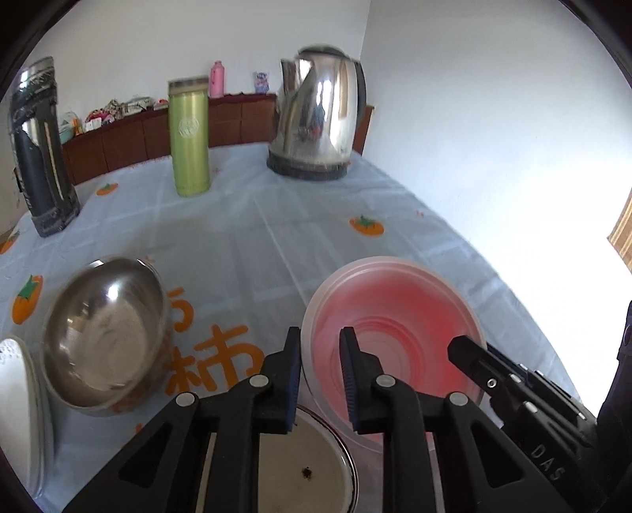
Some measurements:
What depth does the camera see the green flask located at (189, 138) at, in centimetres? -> 26.6 cm from the camera.
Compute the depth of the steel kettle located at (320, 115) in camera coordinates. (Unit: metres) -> It's roughly 0.342 m from the lens.
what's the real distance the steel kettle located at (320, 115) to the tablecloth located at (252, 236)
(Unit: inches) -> About 9.5 in, straight-line.
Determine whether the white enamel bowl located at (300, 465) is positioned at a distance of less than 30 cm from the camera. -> yep
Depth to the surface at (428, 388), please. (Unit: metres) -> 0.150 m from the camera.
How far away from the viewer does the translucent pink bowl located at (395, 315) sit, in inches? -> Estimated at 6.4 in.
